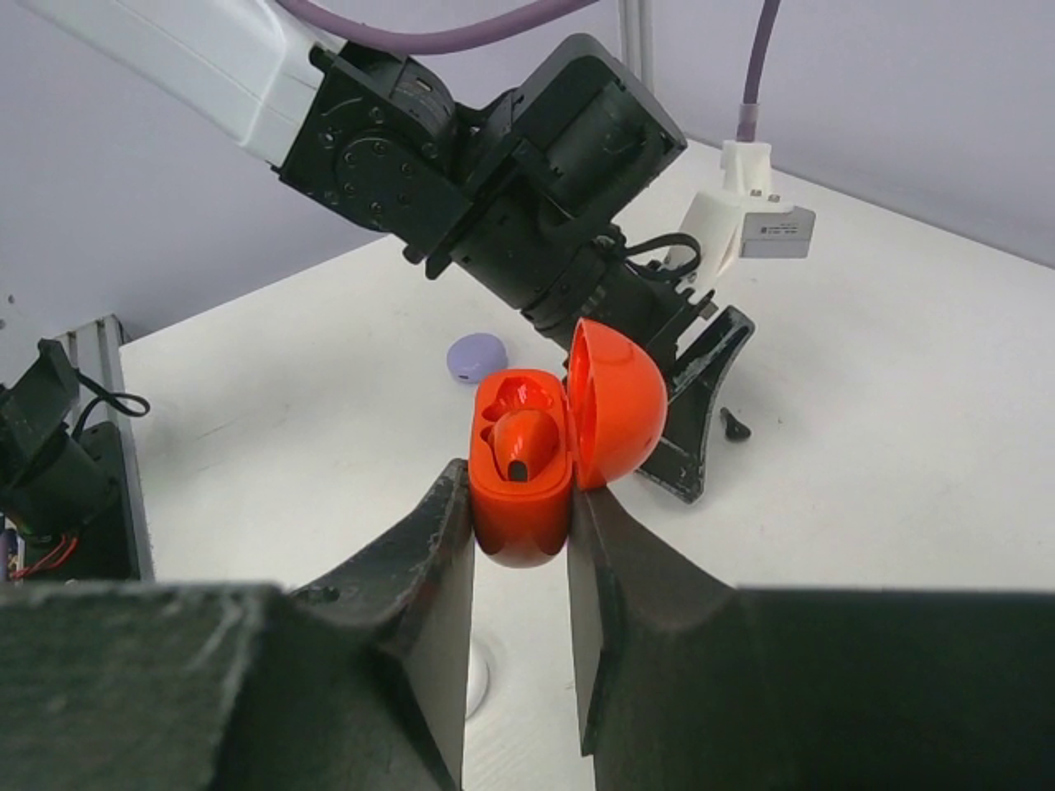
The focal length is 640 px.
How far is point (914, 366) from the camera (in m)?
0.46
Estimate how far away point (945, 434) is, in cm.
41.1
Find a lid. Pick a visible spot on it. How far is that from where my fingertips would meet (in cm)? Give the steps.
Where the fingertips would meet: pixel (523, 476), depth ~ 14.9 cm
Lid: pixel (617, 391), depth ~ 12.1 cm
Forward = object depth - fingertip depth = 12.1 - 14.9 = -2.8 cm
Right of the fingertips ~ 1.8 cm
Down from the fingertips ~ -1.9 cm
Distance = sqrt(forward**2 + right**2 + down**2) = sqrt((-2.8)**2 + 1.8**2 + (-1.9)**2) = 3.8 cm
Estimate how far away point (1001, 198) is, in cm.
55.2
